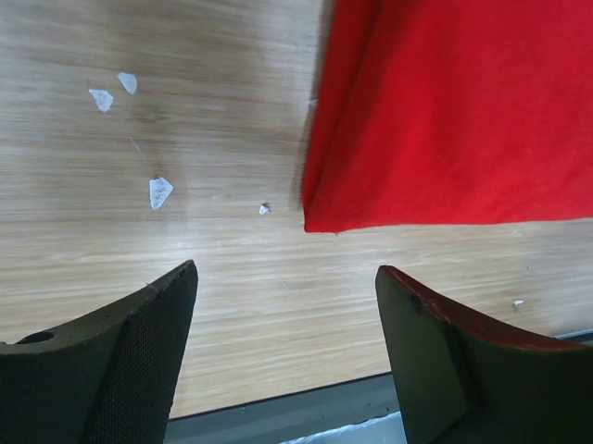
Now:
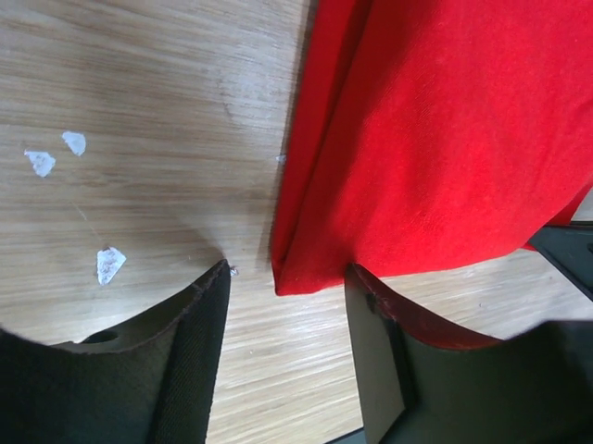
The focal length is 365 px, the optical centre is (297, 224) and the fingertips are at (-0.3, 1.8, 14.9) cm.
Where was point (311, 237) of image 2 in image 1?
[336, 179]
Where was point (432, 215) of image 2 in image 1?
[460, 165]
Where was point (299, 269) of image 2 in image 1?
[327, 211]
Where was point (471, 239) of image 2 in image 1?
[508, 195]
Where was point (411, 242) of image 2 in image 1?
[440, 192]
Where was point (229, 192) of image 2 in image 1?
[263, 133]
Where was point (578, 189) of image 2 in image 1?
out of view
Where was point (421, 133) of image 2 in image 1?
[441, 75]
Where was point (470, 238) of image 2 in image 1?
[507, 193]
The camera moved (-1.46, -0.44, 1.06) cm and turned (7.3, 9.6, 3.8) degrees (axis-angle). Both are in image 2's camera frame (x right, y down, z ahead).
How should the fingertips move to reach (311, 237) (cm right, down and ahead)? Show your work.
Match in image 1: (336, 179)
Lens distortion: small
With the camera's turn undone = (336, 179) rotated by (-7.3, -9.6, -3.8) degrees = (273, 225)
Parallax in x = 273 - 311 = -38 px
Pixels from centre = 273 - 297 = -24 px
Depth = (focal length * move right - pixels from centre * move ahead) / parallax = (365 * (-1.46) - (-24) * 1.06) / (-38) = (-532.9 - (-25.44)) / (-38) = -507.46 / (-38) = 13.4 cm
Right of the camera = (x - centre x) * depth / focal length = (311 - 297) * 13.4 / 365 = 0.5 cm
Down from the camera = (y - centre y) * depth / focal length = (237 - 224) * 13.4 / 365 = 0.5 cm
Offset = (right, down, depth) - fingertips = (0.5, 0.5, 13.4) - (-0.3, 1.8, 14.9) = (0.8, -1.3, -1.5) cm
Would closing now pinch that exact spot? no
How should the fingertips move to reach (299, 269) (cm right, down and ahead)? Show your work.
Match in image 1: (327, 211)
Lens distortion: small
With the camera's turn undone = (327, 211) rotated by (-7.3, -9.6, -3.8) degrees = (266, 258)
Parallax in x = 266 - 299 = -33 px
Pixels from centre = 266 - 297 = -31 px
Depth = (focal length * move right - pixels from centre * move ahead) / parallax = (365 * (-1.46) - (-31) * 1.06) / (-33) = (-532.9 - (-32.86)) / (-33) = -500.04 / (-33) = 15.2 cm
Right of the camera = (x - centre x) * depth / focal length = (299 - 297) * 15.2 / 365 = 0.1 cm
Down from the camera = (y - centre y) * depth / focal length = (269 - 224) * 15.2 / 365 = 1.9 cm
Offset = (right, down, depth) - fingertips = (0.1, 1.9, 15.2) - (-0.3, 1.8, 14.9) = (0.4, 0.1, 0.3) cm
Would closing now pinch that exact spot? yes
